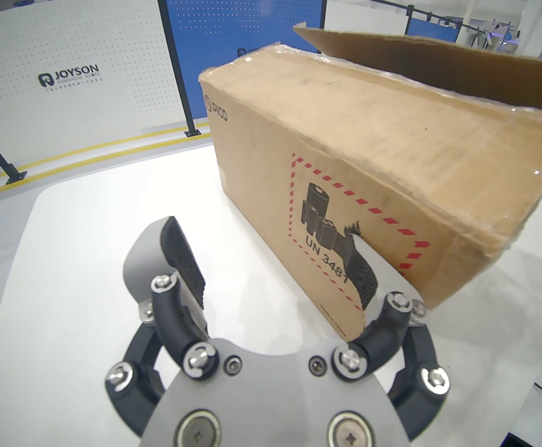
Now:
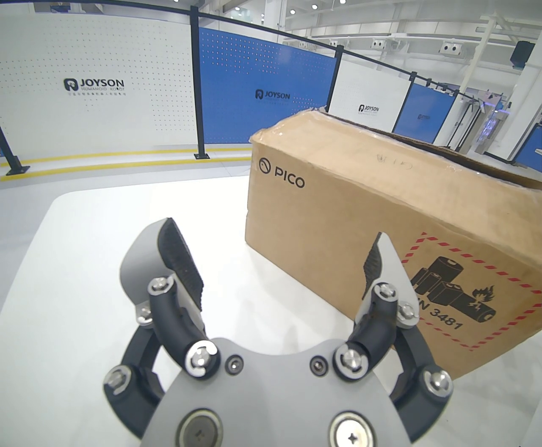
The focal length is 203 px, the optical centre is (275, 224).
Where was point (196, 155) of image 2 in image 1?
[187, 133]
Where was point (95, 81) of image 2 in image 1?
[69, 71]
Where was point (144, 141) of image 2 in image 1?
[132, 127]
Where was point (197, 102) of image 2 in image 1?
[177, 74]
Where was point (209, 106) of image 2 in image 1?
[191, 76]
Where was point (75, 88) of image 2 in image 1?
[51, 82]
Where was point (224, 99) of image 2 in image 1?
[206, 65]
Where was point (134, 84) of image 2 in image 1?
[108, 66]
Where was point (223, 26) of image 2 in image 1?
out of view
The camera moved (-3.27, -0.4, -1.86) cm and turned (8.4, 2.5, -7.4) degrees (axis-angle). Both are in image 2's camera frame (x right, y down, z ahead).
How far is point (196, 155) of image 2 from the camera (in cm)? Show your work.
Same point in image 1: (187, 133)
Lens distortion: small
Without the rotation = (187, 133) rotated by (-8.4, -2.5, 7.4) degrees = (192, 155)
Parallax in x = 192 - 196 = -4 px, too small to triangulate
Depth ≈ 207.0 cm
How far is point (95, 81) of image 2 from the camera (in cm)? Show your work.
Same point in image 1: (69, 71)
Lens distortion: too large to triangulate
Depth ≈ 140.5 cm
